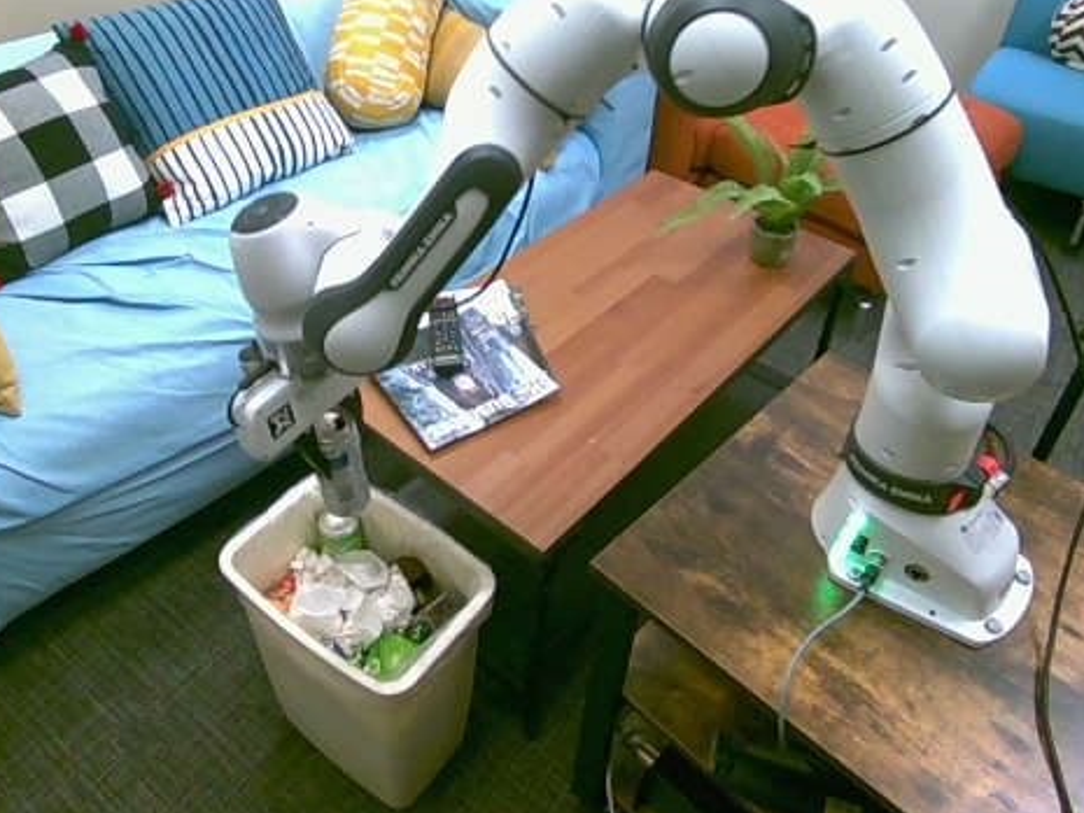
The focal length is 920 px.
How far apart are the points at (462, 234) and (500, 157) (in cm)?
7.2
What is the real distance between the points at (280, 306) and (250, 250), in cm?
6.5
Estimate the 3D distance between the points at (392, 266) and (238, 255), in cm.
17.7
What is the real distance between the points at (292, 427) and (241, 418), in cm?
6.2
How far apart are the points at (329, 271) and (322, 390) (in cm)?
19.5
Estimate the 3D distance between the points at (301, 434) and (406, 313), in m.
0.269
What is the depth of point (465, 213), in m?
0.764
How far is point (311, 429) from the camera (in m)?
1.002
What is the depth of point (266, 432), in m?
0.939
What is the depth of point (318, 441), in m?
1.017
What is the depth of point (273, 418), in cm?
94.5
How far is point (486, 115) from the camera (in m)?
0.755
